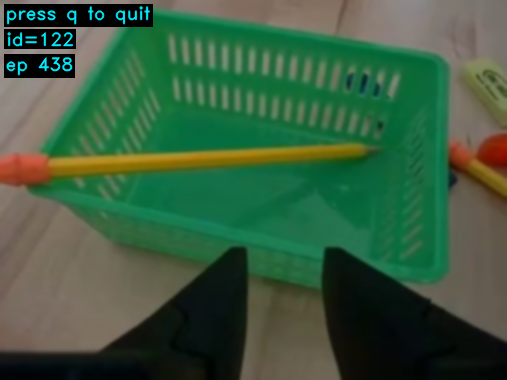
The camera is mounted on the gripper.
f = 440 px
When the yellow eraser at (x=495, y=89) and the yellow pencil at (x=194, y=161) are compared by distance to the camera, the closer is the yellow pencil.
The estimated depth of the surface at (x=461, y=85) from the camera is 27.2 centimetres.
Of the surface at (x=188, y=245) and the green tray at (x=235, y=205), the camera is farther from the green tray at (x=235, y=205).
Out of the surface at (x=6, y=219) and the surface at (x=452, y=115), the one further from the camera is the surface at (x=452, y=115).
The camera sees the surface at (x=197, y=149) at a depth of 24.0 centimetres.
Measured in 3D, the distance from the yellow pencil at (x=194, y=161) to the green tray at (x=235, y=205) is 3.9 centimetres.
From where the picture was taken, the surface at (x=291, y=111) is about 23.9 centimetres away.
